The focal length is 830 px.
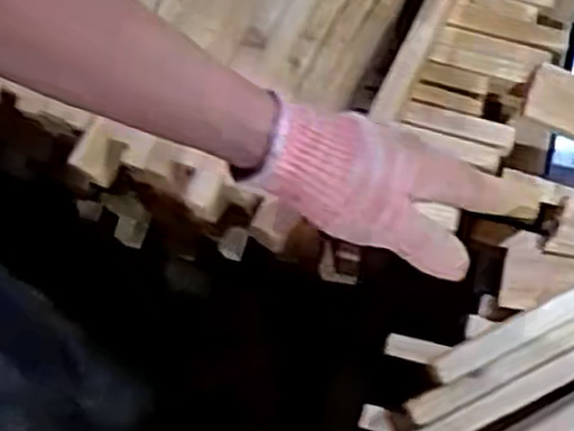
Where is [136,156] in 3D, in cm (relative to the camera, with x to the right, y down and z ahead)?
(-10.8, -4.4, 62.5)

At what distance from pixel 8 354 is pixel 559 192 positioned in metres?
0.44

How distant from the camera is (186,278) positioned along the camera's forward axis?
4.785 ft

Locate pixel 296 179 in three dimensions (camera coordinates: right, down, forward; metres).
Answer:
(0.006, -0.020, 0.467)

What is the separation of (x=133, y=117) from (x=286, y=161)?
0.09 meters

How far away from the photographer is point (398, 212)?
0.48 m

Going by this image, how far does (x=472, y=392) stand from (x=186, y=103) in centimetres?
29.4

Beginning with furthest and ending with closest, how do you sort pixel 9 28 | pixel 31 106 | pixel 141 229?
pixel 141 229 → pixel 31 106 → pixel 9 28

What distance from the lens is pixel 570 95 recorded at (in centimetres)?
64.4

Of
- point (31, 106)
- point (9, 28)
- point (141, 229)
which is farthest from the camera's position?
point (141, 229)

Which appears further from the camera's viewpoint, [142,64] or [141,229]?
[141,229]

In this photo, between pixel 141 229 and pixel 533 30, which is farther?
pixel 141 229

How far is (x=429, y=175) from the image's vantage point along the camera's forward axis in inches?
19.38

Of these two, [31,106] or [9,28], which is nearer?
[9,28]

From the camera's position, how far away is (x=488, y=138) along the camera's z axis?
65.2 centimetres

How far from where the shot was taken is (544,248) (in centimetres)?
64.8

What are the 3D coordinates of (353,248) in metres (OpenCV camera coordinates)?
(0.054, 0.027, 0.678)

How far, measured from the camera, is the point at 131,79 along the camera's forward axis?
0.45 m

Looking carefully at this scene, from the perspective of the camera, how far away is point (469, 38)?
0.68m

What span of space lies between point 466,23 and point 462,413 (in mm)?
316

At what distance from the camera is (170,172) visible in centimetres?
62.2

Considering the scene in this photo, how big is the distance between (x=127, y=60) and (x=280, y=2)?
0.23 meters

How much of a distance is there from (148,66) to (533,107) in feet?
1.10
